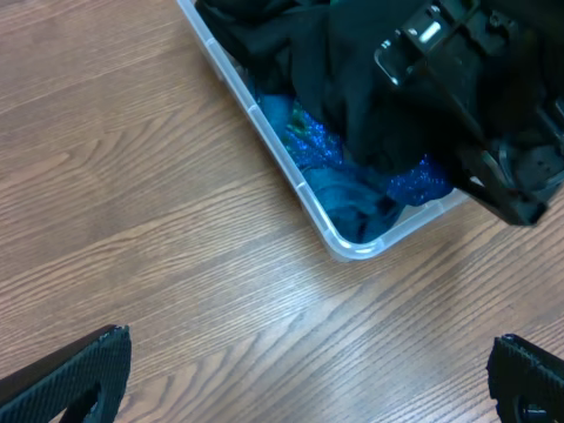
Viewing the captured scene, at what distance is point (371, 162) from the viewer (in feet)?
0.953

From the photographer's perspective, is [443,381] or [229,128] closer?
[443,381]

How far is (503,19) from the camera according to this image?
0.607 feet

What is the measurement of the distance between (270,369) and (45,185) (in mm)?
328

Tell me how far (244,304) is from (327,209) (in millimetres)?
154

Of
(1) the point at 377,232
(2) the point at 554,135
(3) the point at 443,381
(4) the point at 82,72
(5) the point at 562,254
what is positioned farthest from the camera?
(4) the point at 82,72

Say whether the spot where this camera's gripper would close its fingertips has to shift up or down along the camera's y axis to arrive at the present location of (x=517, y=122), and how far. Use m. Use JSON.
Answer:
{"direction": "up", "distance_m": 0.076}

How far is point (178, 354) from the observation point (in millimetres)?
389

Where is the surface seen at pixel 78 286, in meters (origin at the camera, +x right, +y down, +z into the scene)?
(-0.212, 0.078, 0.415)

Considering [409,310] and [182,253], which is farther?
[182,253]

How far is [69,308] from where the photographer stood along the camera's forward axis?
40.8 centimetres

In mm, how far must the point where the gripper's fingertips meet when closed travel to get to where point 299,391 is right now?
311

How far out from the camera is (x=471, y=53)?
0.187 m

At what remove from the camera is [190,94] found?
0.484 m

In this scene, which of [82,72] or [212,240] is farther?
[82,72]

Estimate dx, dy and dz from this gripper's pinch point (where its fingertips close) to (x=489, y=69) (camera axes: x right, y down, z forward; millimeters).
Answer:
(97, -105, 88)

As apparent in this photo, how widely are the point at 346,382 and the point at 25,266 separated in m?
0.358

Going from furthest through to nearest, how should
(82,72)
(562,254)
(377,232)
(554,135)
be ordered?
(82,72), (562,254), (377,232), (554,135)

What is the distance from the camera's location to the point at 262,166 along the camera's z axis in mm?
448

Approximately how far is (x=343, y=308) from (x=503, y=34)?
28.7 centimetres

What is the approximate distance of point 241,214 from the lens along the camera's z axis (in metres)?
0.431

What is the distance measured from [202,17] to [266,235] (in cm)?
23.0

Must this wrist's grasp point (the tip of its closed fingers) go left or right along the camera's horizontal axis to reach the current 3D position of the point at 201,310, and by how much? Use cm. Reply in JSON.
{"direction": "left", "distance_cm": 8.9}

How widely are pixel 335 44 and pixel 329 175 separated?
0.106 meters

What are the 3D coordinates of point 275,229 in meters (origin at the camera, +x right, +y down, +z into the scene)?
(-0.006, 0.020, 0.424)

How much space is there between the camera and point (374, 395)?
36.5cm

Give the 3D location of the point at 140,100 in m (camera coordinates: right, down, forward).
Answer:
(-0.173, -0.137, 0.485)
